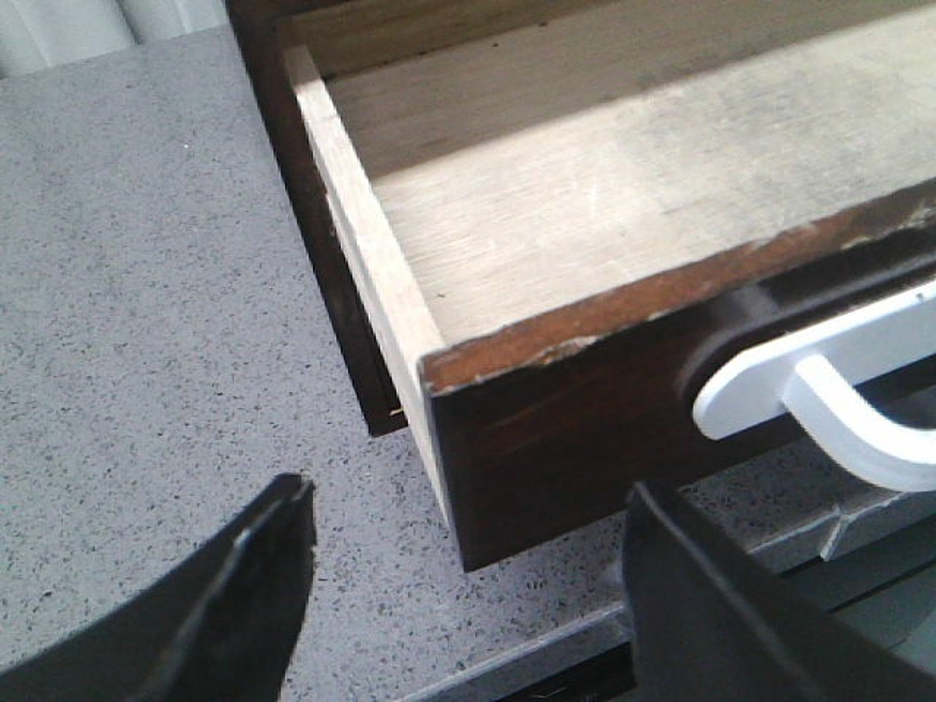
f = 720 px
vertical error from the gripper axis to the drawer seen at x=585, y=397, wrist view	up by 1 cm
the white handle seen at x=834, y=397 horizontal offset from tool tip	right by 7 cm
remaining stroke from fingertips to the white handle seen at x=834, y=397	3 cm
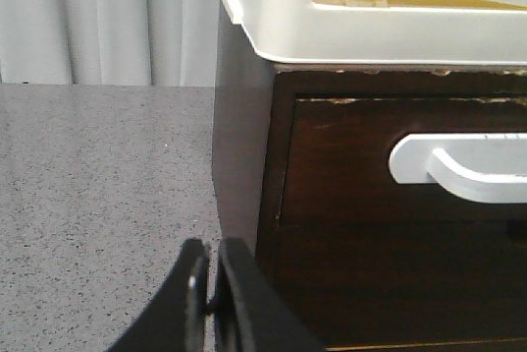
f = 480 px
vertical error from the gripper axis to the white tray seen at x=293, y=8, wrist view	up by 5 cm
the drawer seen at x=362, y=234 horizontal offset from tool tip	right by 9 cm
remaining stroke from fingertips to the white handle seen at x=460, y=170	12 cm
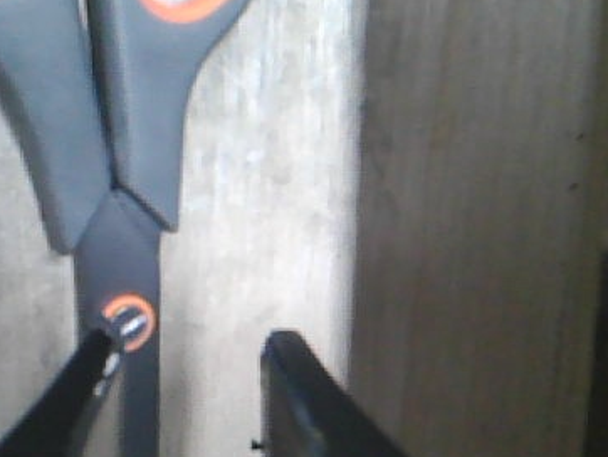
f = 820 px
vertical error from the gripper axis to the scissors seen at x=89, y=32, wrist view	up by 4 cm
the scissors seen at x=89, y=32 horizontal offset from tool tip	left by 2 cm
remaining stroke from fingertips to the scissors seen at x=89, y=32	5 cm
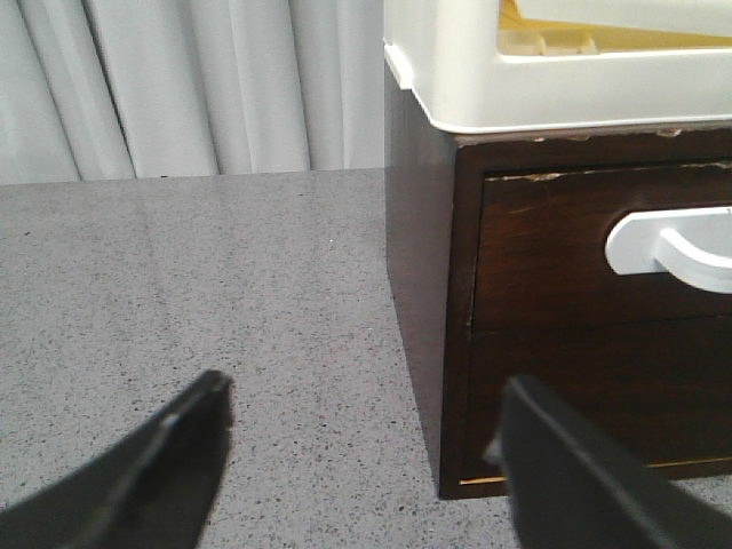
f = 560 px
the white handle seen at x=675, y=243 horizontal offset from tool tip	right by 13 cm
remaining stroke from fingertips to the white handle seen at x=675, y=243	12 cm
